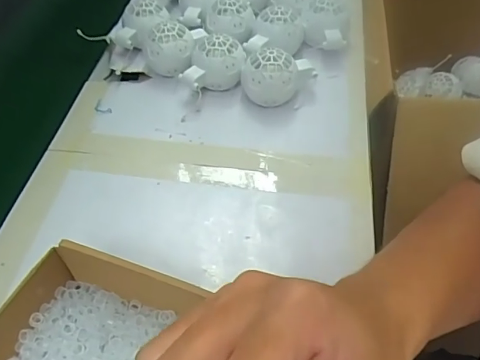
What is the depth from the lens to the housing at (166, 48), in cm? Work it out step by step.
Edges: (169, 20), (169, 77)
Physical size across the view ≈ 6.9 cm
Size in the image = 77 − 20 = 57 px
Focal length ≈ 460 px
Distance from the camera = focal length × physical size ÷ size in the image = 460 × 6.9 ÷ 57 = 55.7 cm
